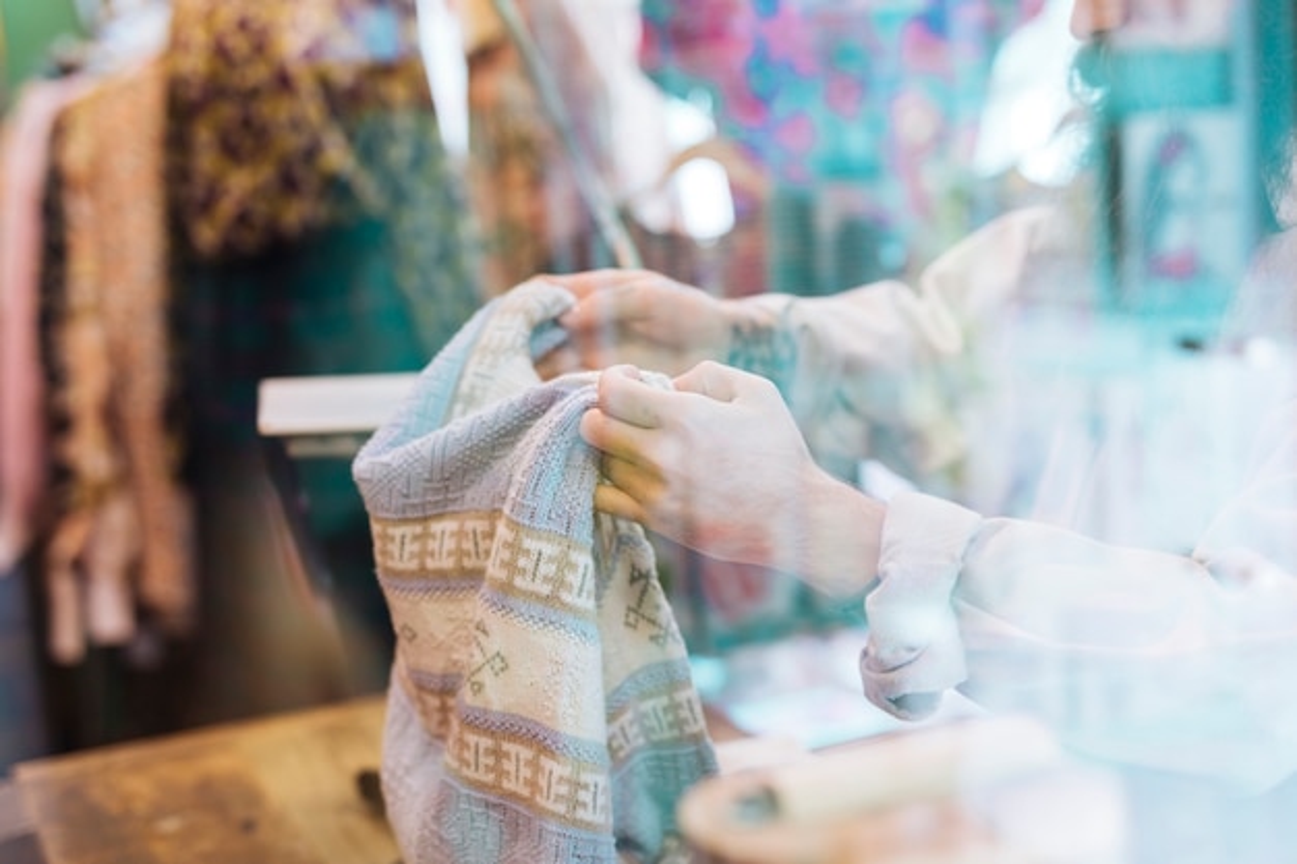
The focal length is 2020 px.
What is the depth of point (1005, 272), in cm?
156.3
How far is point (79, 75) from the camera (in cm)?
248.4
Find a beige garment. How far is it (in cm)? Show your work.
Pixel: (117, 378)
Edge pixels: (117, 75), (117, 639)
Size in the image = 639 - 75 = 564 px
Real size ≈ 68.0 cm
Distance from the camera = focal length × real size / size in the image = 2020 × 68.0 / 564 = 243.5 cm
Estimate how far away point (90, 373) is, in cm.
242.2
